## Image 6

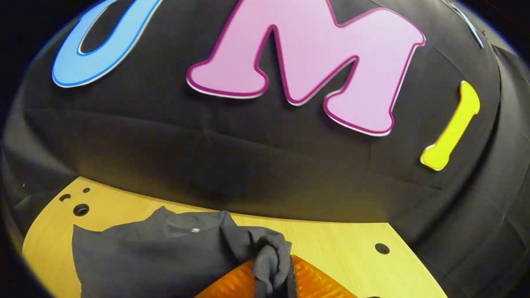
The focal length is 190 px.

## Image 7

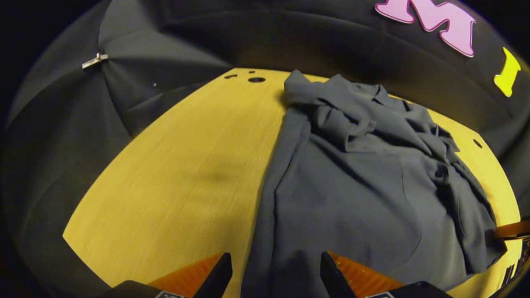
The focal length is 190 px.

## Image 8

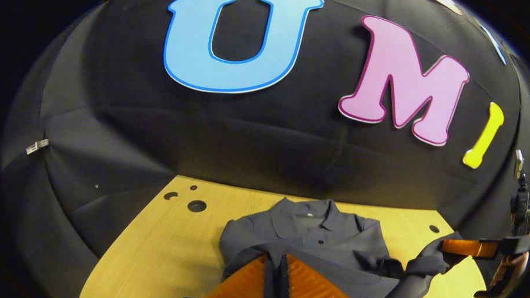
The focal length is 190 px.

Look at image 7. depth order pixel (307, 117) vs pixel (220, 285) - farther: Pixel (307, 117).
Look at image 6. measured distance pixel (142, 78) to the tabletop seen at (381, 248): 70.3 cm.
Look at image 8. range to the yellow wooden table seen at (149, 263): 25.4 cm.
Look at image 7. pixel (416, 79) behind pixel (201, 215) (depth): 22.5 cm.
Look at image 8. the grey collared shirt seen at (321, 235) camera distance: 40.9 cm.
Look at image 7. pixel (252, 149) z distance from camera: 28.7 cm.
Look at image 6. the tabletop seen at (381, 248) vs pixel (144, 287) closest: Pixel (144, 287).
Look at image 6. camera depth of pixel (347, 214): 43.4 cm.
